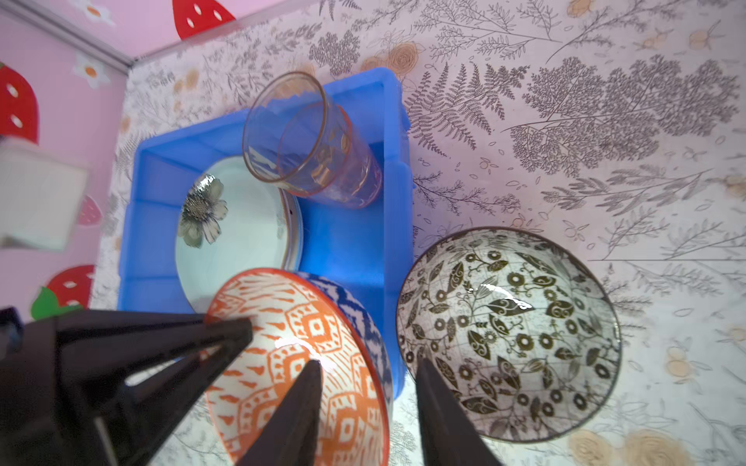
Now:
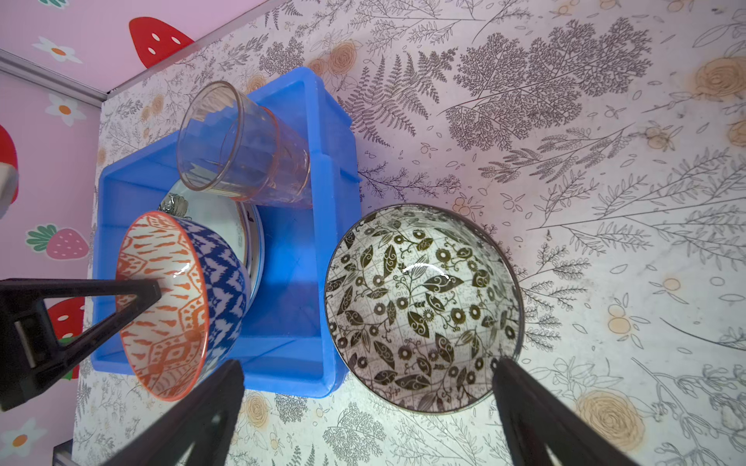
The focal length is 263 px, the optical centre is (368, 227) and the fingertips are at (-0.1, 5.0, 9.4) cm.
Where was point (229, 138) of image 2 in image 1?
[290, 130]
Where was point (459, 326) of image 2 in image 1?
[525, 352]
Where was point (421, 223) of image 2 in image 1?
[503, 246]
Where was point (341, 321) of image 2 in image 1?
[409, 335]
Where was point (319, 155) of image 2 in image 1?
[396, 162]
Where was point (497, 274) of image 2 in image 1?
[592, 310]
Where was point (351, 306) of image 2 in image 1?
[416, 319]
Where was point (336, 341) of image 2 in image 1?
[404, 355]
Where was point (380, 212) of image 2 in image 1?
[472, 232]
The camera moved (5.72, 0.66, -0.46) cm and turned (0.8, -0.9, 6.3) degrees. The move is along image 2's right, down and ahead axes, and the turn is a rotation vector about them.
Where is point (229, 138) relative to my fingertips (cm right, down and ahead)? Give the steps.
In image 1: (290, 130)
Lens distortion: small
Without the rotation = (290, 130) rotated by (-0.8, 0.9, -6.3) degrees = (285, 143)
Shift in x = 285 − 229 = 56 px
Pixels from centre = 285 − 368 = -83 px
Depth = (focal length × move right − pixels from centre × move ahead) / shift = (263 × 5.72 − (-83) × (-0.46)) / 56 = (1504.36 − 38.18) / 56 = 1466.18 / 56 = 26.2 cm
Right of the camera ≈ -14.0 cm
Down from the camera ≈ -8.2 cm
From the fingertips = (right, down, depth) − fingertips = (-14.0, -8.2, 26.2) − (-0.1, 5.0, 9.4) = (-13.9, -13.2, 16.8) cm
Between the fingers? no
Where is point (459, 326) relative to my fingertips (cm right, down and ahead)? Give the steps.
In image 1: (525, 352)
Lens distortion: small
Without the rotation = (525, 352) rotated by (-0.8, 0.9, -6.3) degrees = (545, 339)
Shift in x = 545 − 459 = 86 px
Pixels from centre = 545 − 368 = 177 px
Depth = (focal length × move right − pixels from centre × move ahead) / shift = (263 × 5.72 − 177 × (-0.46)) / 86 = (1504.36 − (-81.42)) / 86 = 1585.78 / 86 = 18.4 cm
Right of the camera ≈ 6.3 cm
Down from the camera ≈ 6.5 cm
From the fingertips = (right, down, depth) − fingertips = (6.3, 6.5, 18.4) − (-0.1, 5.0, 9.4) = (6.4, 1.5, 9.0) cm
Between the fingers? no
